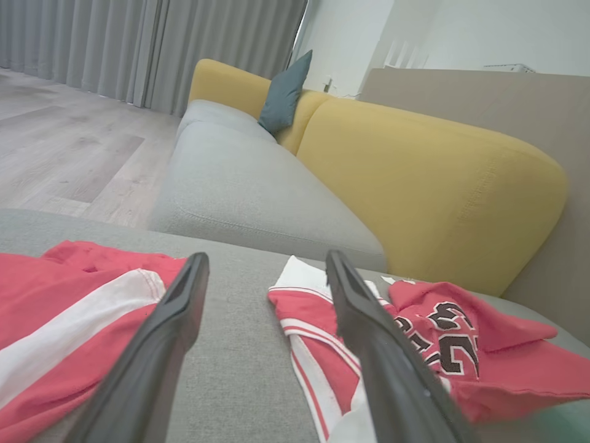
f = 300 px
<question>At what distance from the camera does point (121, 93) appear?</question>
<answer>311.5 cm.</answer>
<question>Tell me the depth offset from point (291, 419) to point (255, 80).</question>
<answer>244.5 cm.</answer>
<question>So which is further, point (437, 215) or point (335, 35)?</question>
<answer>Point (335, 35).</answer>
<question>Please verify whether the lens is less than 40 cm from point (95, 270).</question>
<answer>Yes.</answer>
